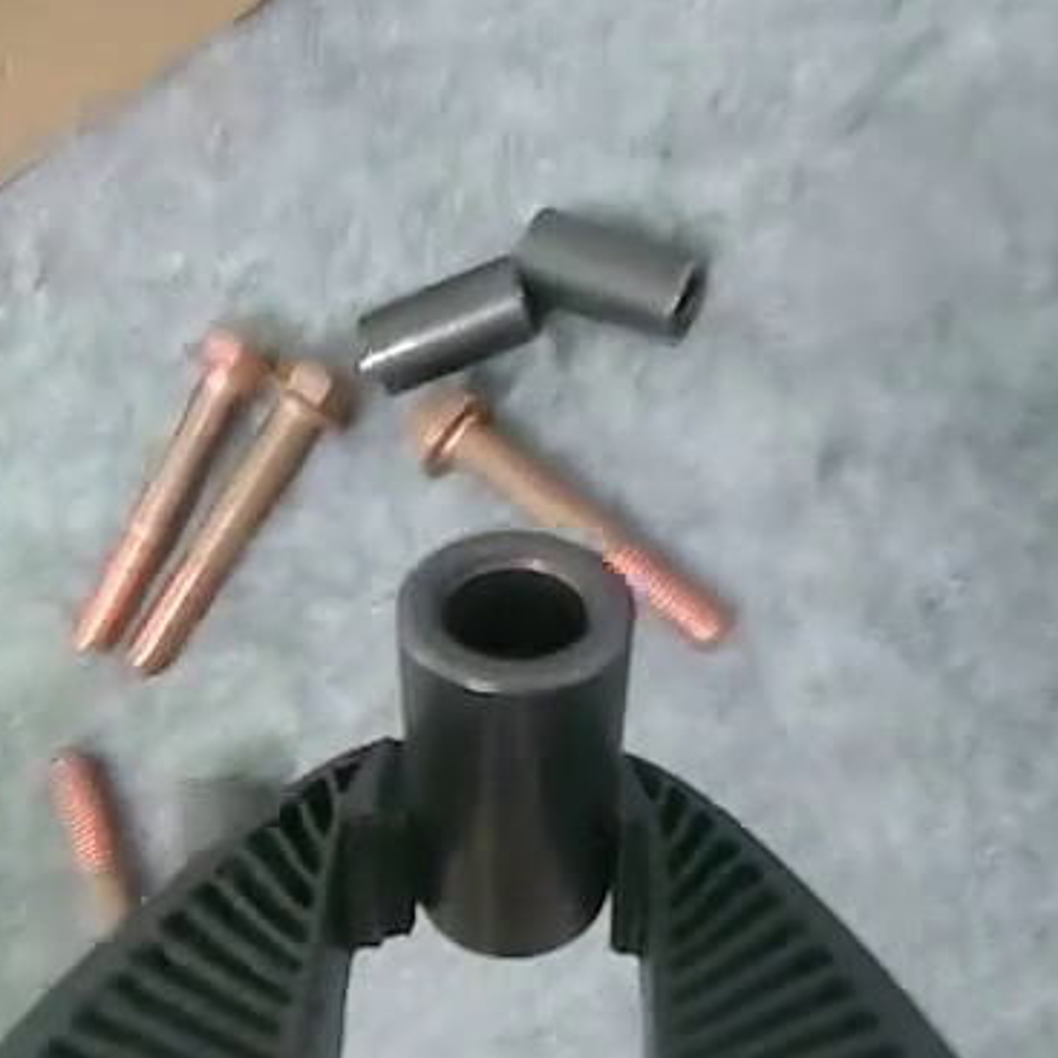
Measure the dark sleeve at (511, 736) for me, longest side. Estimated 4.2 centimetres.
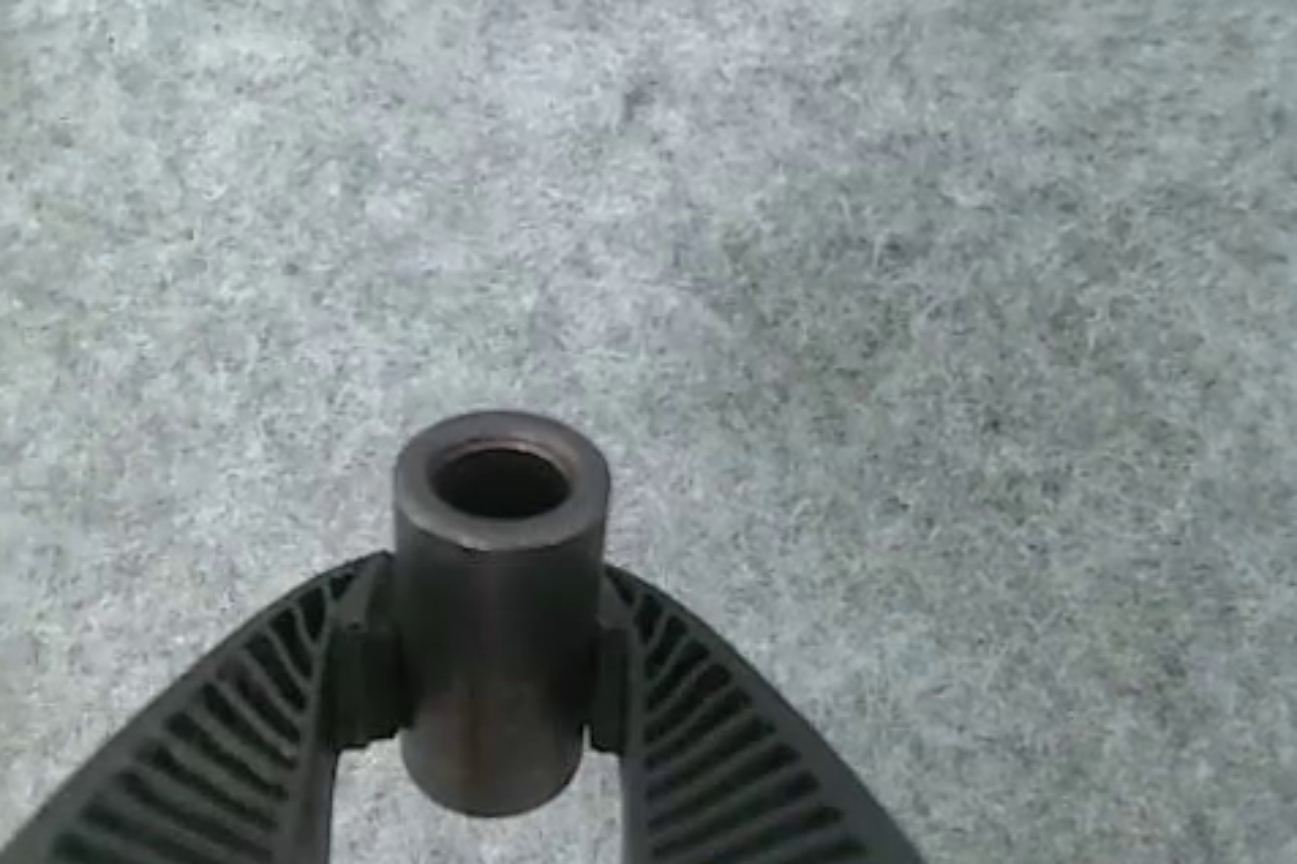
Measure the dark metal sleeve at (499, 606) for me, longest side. Estimated 4.3 centimetres.
